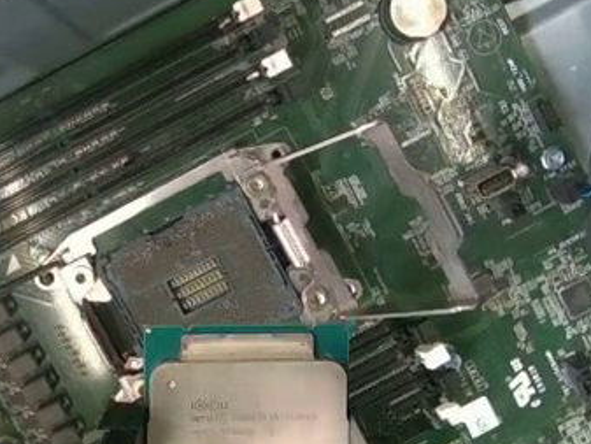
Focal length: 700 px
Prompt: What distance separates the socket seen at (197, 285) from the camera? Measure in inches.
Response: 9.9in

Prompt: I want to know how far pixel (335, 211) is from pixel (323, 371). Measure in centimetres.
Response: 11.4cm

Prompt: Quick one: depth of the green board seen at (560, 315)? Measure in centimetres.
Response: 27.6cm

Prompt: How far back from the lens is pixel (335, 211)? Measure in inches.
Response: 10.1in

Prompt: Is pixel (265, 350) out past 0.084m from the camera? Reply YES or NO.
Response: YES

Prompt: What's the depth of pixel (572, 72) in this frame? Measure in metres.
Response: 0.277m

